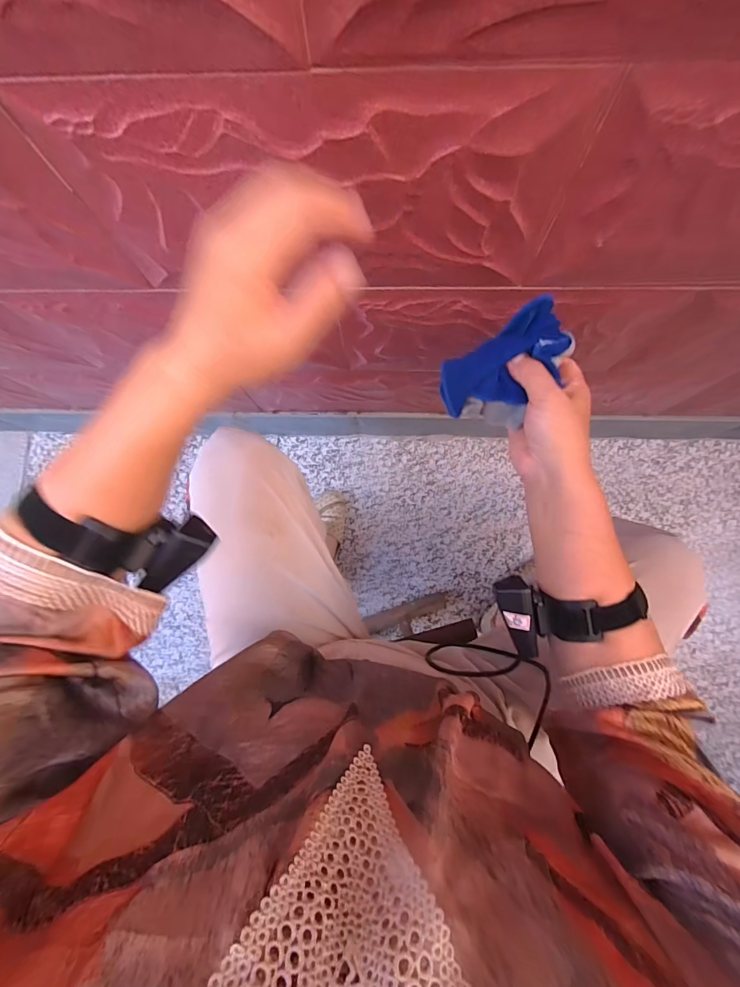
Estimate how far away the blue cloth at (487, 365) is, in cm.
37.8
